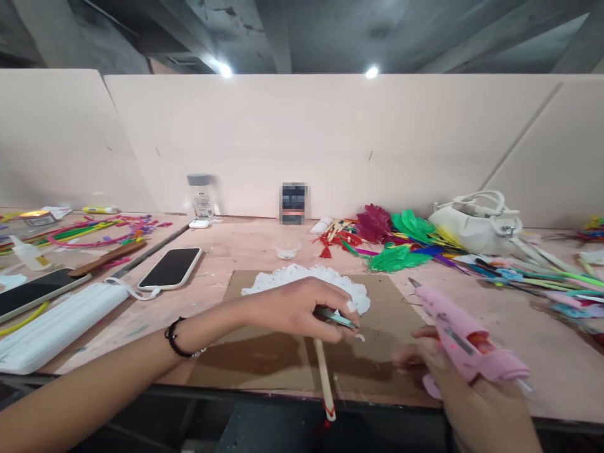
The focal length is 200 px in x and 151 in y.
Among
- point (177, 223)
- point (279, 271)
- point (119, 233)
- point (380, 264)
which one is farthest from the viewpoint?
point (177, 223)

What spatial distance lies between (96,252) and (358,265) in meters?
0.62

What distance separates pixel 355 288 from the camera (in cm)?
37.2

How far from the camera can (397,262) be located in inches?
18.72

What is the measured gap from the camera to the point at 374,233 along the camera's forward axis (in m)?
0.59

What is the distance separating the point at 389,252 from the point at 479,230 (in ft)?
0.75

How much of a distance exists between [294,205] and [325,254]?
0.826 ft

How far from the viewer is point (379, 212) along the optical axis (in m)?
0.66

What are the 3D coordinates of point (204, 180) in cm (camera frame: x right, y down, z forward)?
(-30.0, -18.7, 59.8)

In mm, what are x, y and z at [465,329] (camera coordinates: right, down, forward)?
(141, 119, 183)

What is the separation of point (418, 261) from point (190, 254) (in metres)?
0.53

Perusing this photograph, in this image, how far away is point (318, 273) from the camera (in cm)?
40.7

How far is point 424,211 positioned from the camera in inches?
27.89

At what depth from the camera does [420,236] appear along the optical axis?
572 mm

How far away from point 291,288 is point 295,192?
489 millimetres

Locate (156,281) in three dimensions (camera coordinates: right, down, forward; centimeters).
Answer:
(-27.0, 13.5, 35.2)

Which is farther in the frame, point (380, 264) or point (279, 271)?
point (380, 264)

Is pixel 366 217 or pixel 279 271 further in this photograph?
pixel 366 217

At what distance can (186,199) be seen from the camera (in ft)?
2.13

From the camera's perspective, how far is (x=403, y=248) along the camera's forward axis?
0.51 m

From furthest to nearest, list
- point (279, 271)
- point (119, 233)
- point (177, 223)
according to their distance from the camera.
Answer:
point (177, 223) > point (119, 233) > point (279, 271)

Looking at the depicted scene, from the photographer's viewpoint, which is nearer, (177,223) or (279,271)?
(279,271)

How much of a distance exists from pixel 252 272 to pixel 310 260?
0.14m
